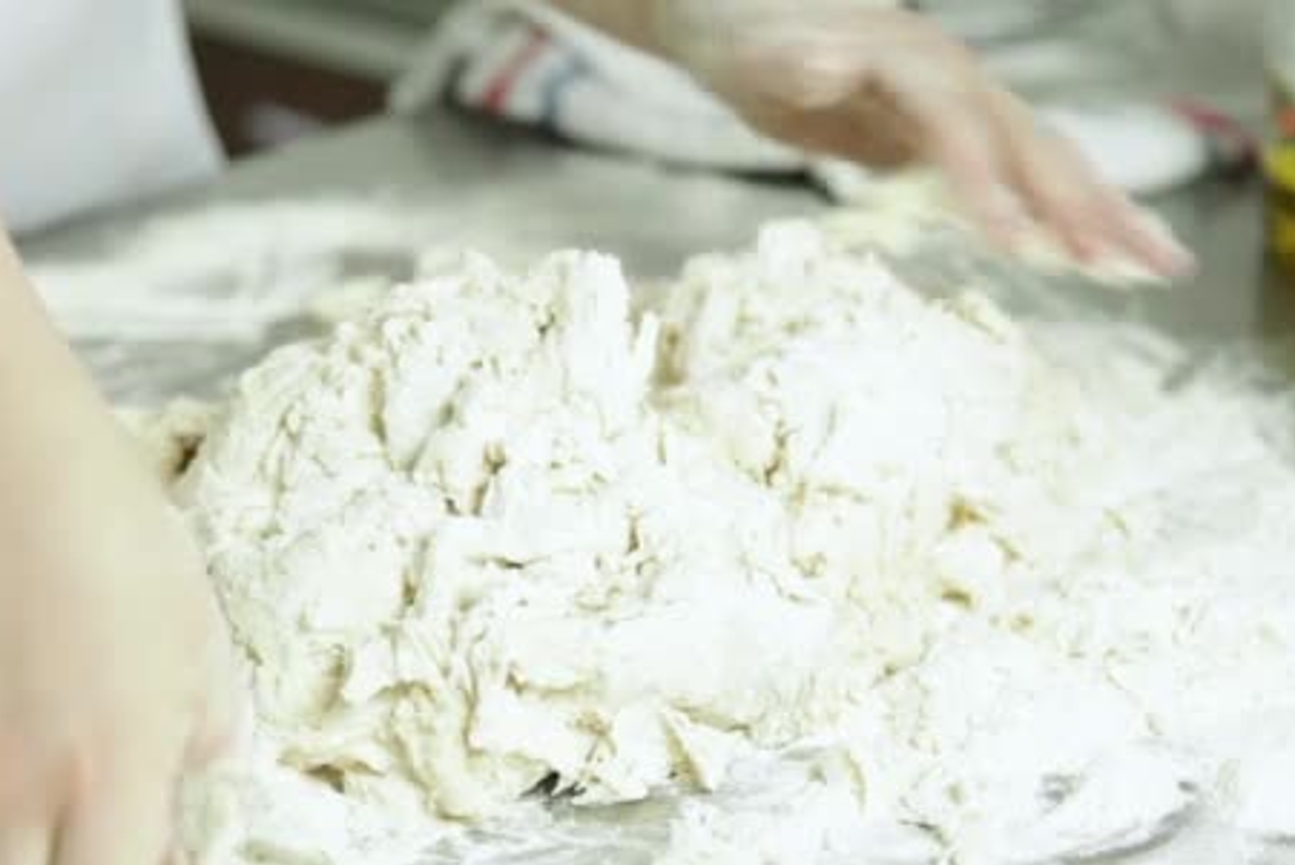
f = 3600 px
If I'm looking through this camera, how far away is the dough located at x=613, y=518? Round it. -> 0.86m
How far back from the lens is the surface at x=1207, y=794? Round it. -> 0.85m
Can you tell me whether the surface at x=966, y=843 or the surface at x=837, y=64 is closer to the camera? -> the surface at x=966, y=843
What's the distance from my viewpoint to the surface at x=808, y=561? Round it. -> 0.89m
Please estimate how far the dough located at x=613, y=518 lies from the surface at x=837, y=64. Round it. -> 0.17m
